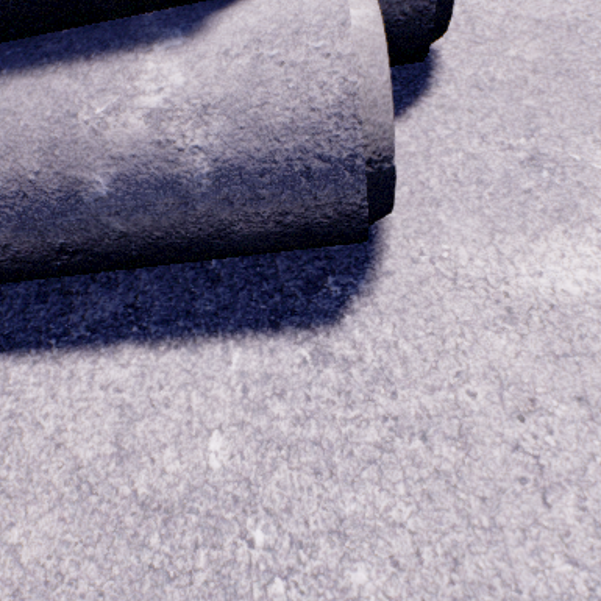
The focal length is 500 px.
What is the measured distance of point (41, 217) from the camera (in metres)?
1.81

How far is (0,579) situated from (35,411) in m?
0.62

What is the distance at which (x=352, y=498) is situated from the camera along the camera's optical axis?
5.81ft

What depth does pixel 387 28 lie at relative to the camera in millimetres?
2469

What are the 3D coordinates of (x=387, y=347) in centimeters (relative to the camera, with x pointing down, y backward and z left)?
(18, -203, -34)

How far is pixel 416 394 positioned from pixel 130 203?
1.27 metres

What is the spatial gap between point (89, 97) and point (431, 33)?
1.76m

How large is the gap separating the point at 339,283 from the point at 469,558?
3.61 feet

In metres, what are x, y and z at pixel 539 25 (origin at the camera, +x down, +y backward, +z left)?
(-1.57, -2.88, -1.34)

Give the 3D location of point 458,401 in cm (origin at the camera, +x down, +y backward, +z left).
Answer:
(36, -189, -56)

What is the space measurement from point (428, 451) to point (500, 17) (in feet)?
8.47

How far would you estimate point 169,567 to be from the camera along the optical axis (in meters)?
1.73

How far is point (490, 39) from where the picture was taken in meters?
2.88

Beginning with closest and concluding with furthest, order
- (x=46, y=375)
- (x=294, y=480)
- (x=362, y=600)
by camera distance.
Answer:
(x=362, y=600) → (x=294, y=480) → (x=46, y=375)

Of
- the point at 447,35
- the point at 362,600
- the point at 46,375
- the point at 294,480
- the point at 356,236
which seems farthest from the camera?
the point at 447,35

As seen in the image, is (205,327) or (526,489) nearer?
(526,489)

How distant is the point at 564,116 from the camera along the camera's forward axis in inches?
98.8

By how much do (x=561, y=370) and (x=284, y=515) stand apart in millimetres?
1117

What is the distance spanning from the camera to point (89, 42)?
1725mm

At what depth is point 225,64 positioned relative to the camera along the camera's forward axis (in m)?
1.62

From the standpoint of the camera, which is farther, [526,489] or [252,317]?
[252,317]

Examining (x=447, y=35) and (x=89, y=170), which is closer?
(x=89, y=170)

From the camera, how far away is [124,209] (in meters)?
1.79
